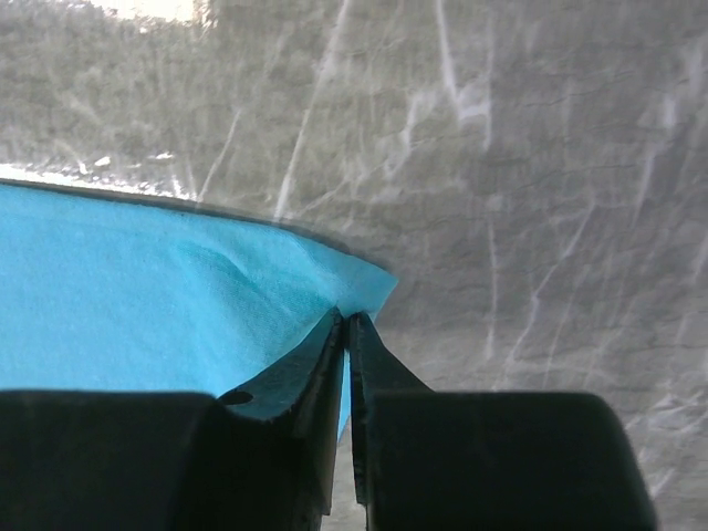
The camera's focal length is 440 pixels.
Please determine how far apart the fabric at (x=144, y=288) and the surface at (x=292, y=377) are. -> about 3.3 inches
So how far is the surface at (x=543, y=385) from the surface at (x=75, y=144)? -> about 7.2 inches
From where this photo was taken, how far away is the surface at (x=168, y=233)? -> about 5.3 inches
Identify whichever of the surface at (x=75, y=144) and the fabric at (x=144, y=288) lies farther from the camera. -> the fabric at (x=144, y=288)
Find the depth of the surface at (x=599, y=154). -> about 5.1 inches
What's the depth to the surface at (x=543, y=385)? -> about 6.9 inches
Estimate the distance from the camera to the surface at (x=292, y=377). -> about 3.4 inches
